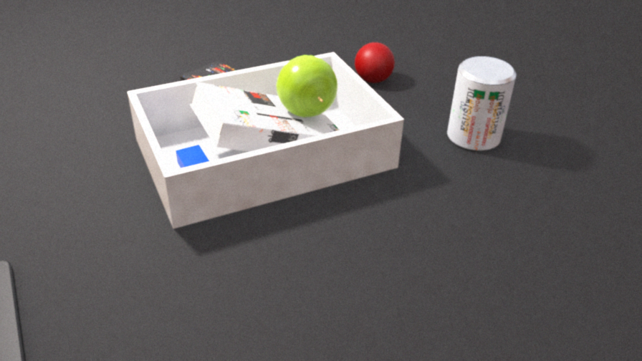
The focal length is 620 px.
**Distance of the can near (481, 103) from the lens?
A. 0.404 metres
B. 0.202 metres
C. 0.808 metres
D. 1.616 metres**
C.

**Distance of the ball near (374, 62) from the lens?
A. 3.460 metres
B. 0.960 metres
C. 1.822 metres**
B.

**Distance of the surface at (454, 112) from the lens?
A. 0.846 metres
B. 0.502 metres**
A.

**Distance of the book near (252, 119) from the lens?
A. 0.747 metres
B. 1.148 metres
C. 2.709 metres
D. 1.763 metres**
A.

